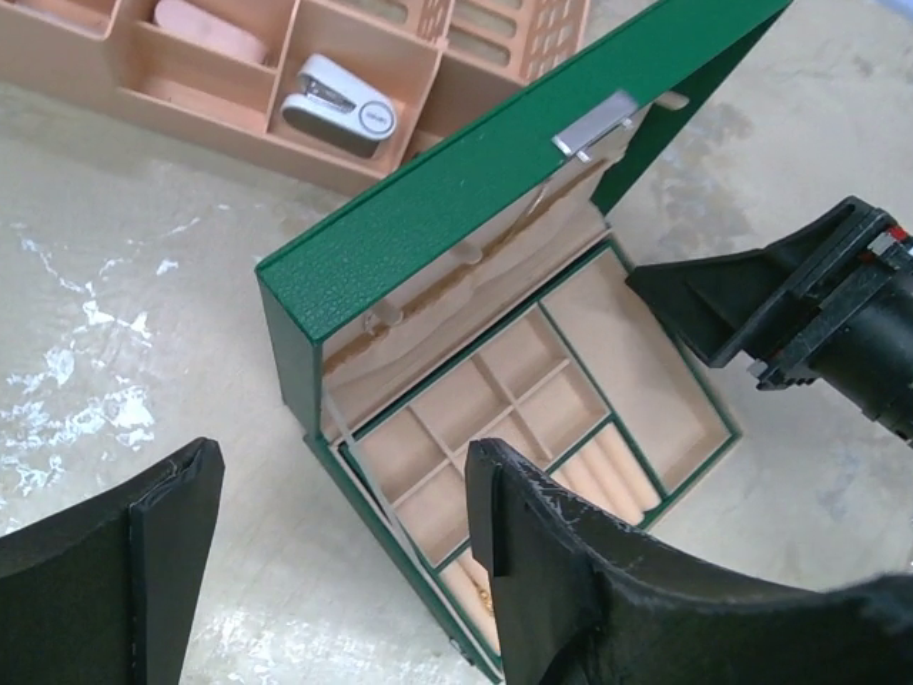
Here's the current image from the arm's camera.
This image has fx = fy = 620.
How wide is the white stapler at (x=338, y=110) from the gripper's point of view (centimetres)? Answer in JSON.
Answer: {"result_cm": 4.1}
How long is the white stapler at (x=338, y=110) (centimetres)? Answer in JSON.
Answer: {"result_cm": 6.2}
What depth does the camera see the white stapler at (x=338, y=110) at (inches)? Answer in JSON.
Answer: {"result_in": 13.9}
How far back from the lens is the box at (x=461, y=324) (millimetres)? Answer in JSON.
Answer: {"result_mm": 347}
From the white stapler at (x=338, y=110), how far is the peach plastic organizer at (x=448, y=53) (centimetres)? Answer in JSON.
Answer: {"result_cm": 6.9}
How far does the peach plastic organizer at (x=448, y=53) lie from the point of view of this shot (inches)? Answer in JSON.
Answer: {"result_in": 13.1}
